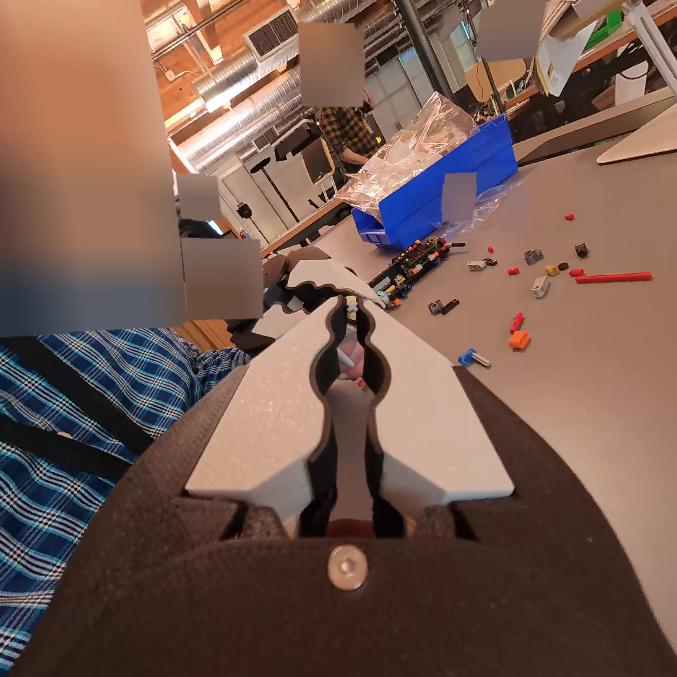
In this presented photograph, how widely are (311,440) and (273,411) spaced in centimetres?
1.3

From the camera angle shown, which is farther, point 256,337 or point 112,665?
point 256,337

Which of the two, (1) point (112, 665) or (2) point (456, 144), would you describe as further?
(2) point (456, 144)

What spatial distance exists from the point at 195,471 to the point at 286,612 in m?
0.03

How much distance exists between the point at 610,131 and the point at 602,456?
1.941ft

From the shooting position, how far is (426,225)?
2.023ft

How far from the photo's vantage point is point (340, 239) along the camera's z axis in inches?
52.83

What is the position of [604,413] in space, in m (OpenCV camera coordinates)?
(0.137, 0.038, 0.169)

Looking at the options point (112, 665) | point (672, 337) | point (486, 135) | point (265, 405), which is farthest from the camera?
point (486, 135)

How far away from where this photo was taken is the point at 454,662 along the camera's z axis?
0.135 feet

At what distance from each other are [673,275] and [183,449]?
0.29 meters

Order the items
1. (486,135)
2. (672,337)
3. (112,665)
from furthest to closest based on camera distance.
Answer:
(486,135), (672,337), (112,665)

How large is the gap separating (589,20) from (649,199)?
243mm

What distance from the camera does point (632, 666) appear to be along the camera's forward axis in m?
0.04

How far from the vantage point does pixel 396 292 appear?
449 mm

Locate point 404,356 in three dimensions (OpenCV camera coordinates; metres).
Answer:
(0.019, 0.005, 0.098)

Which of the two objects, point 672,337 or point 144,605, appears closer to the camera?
point 144,605

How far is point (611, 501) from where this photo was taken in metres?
0.14

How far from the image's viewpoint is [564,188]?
0.43 metres

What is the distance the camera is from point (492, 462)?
2.69 inches

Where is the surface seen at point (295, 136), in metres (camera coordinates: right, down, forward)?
(-0.259, -1.216, 2.017)

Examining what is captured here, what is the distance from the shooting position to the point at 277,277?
0.843 feet

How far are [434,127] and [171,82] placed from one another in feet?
17.94
